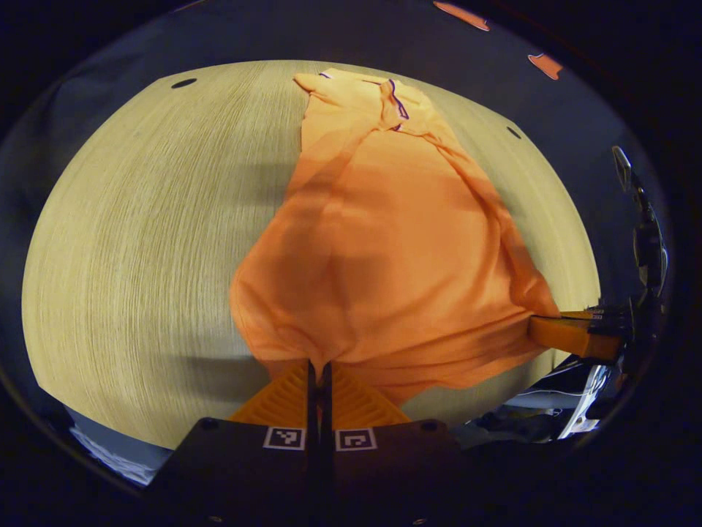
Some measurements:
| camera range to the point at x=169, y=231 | 160 mm |
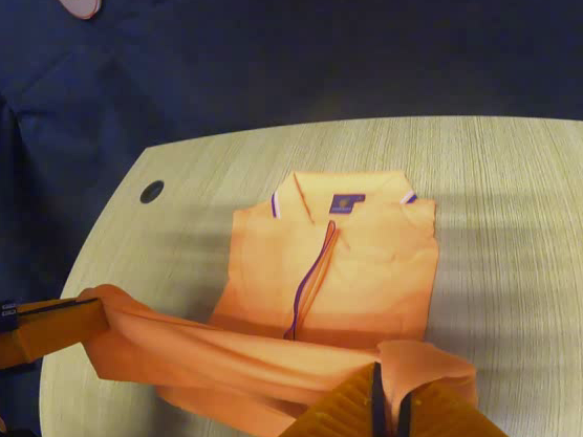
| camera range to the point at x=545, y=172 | 318 mm |
